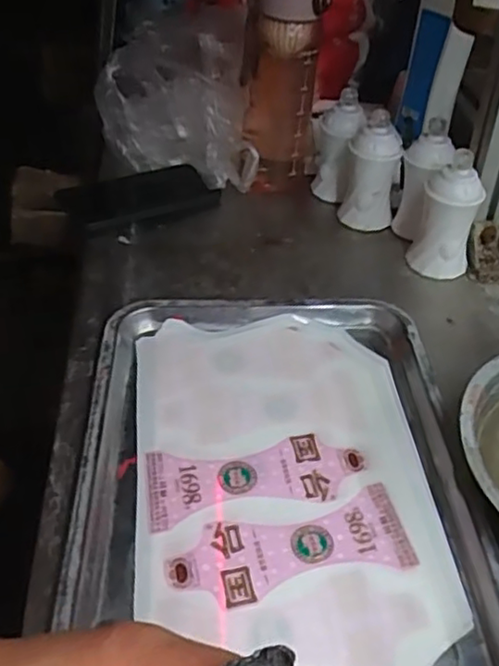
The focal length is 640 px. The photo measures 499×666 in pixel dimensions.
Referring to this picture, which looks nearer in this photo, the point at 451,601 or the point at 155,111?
the point at 451,601

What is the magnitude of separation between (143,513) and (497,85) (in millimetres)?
463

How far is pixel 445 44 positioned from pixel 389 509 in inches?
22.46

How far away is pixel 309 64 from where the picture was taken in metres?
0.656

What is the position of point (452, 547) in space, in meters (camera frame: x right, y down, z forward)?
(0.130, 0.137, 0.404)

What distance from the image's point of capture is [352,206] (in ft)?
2.221

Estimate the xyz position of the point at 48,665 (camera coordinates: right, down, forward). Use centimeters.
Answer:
(-5.3, 8.9, 17.5)

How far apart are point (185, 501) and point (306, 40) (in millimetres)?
467

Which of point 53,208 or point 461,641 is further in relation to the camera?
point 53,208

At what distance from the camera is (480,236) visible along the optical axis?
0.637m

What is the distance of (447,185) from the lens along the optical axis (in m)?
0.580

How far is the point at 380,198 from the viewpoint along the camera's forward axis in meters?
0.670

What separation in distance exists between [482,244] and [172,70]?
1.355ft

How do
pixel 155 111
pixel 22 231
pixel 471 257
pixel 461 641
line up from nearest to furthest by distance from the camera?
pixel 461 641
pixel 471 257
pixel 155 111
pixel 22 231

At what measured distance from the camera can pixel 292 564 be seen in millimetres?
393

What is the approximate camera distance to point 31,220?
0.899 meters

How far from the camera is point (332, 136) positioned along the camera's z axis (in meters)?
0.688

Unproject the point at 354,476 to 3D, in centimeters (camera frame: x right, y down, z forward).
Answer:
(7.3, 10.0, 44.2)

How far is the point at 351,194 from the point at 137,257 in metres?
0.234

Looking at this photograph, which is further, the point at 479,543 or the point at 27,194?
the point at 27,194

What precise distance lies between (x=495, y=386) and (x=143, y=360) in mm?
272

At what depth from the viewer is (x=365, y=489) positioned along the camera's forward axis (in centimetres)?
43.3

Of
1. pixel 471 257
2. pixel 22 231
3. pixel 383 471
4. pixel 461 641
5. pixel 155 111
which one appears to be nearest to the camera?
pixel 461 641
